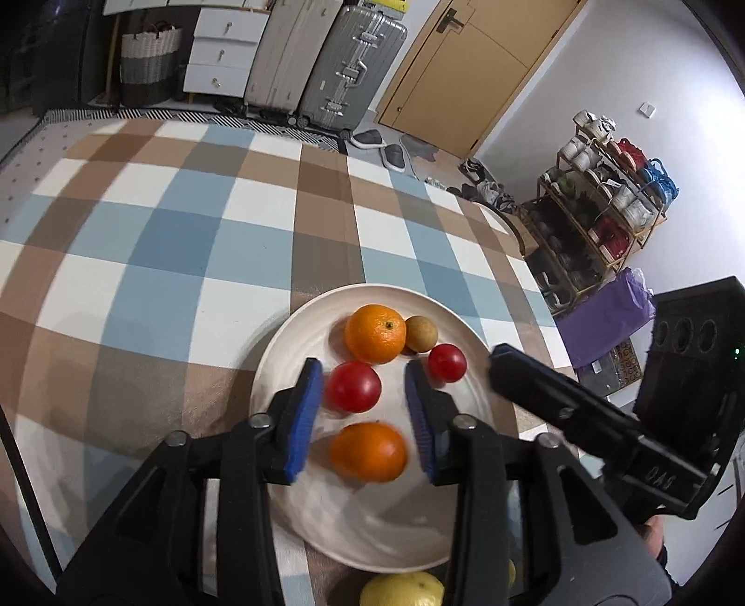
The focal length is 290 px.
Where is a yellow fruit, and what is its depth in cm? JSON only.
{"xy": [420, 329], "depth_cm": 20.4}
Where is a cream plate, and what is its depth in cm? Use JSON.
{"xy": [394, 526], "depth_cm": 13.3}
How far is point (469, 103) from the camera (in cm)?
179.0
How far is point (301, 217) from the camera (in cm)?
26.0
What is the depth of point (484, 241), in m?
0.403
